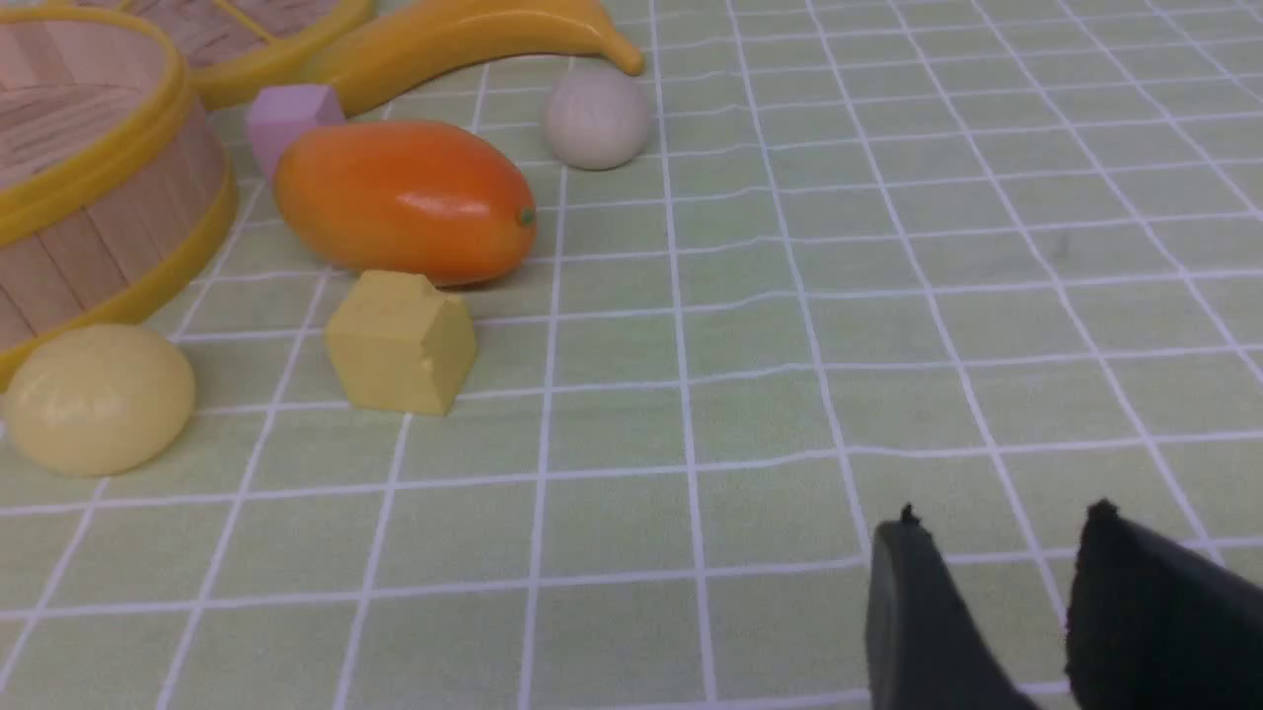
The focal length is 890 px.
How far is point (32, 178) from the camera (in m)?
0.313
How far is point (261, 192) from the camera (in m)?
0.429
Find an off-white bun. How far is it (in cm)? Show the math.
Pixel: (598, 111)
Endpoints: (543, 118), (652, 118)
Size in the image = 652 - 543 = 109 px
Actual size ≈ 5.1 cm
Depth = focal length * actual size / size in the image = 890 * 5.1 / 109 = 41.6 cm
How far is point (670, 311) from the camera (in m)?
0.346
